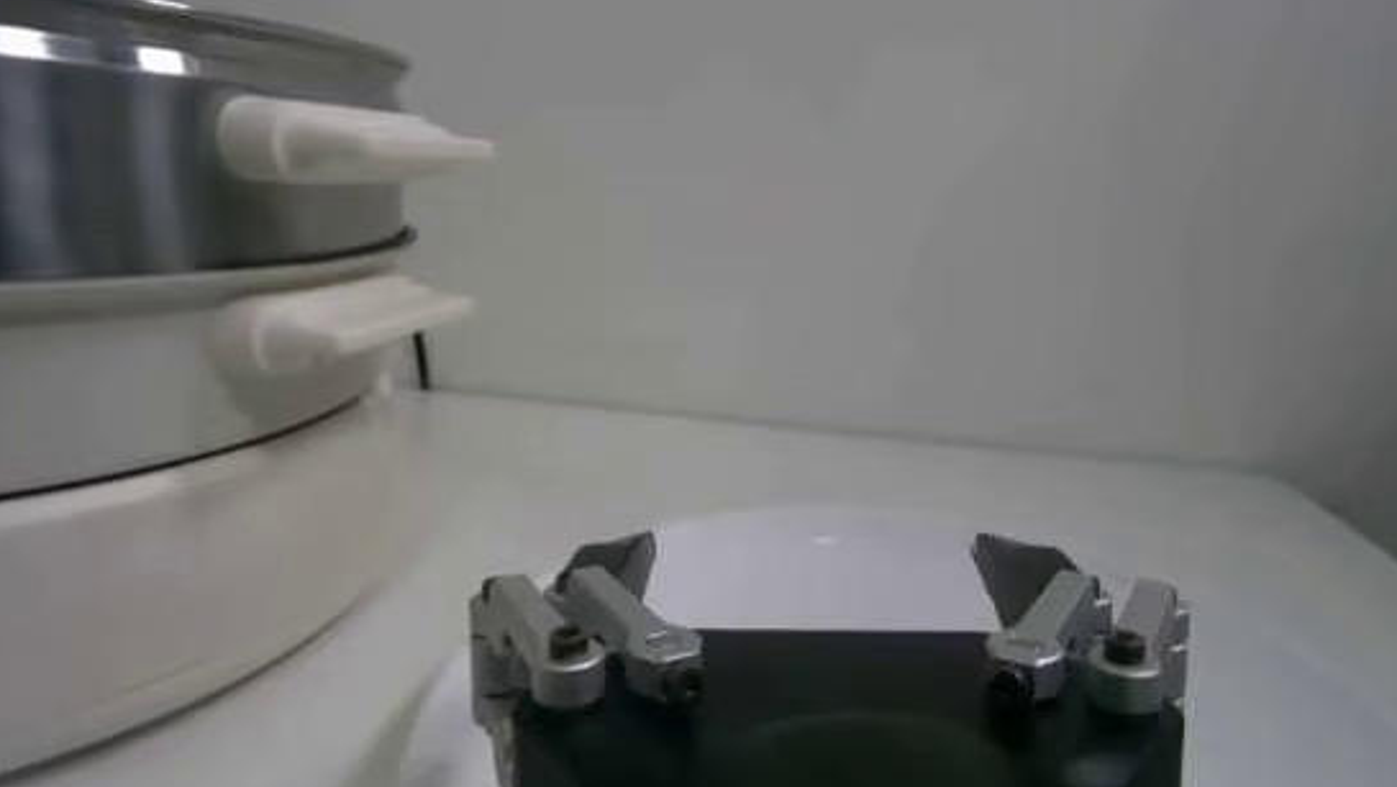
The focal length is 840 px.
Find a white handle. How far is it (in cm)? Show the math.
Pixel: (288, 139)
Opposite edges: (216, 133), (471, 162)
Size in pixels = √((471 - 216)² + (162 - 133)²) = 257 px
True size ≈ 8.0 cm
Distance from the camera = focal length × true size / size in pixels = 840 × 8.0 / 257 = 26.1 cm
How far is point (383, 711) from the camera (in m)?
0.284
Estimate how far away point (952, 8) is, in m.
0.550
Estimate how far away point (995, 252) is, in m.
0.587
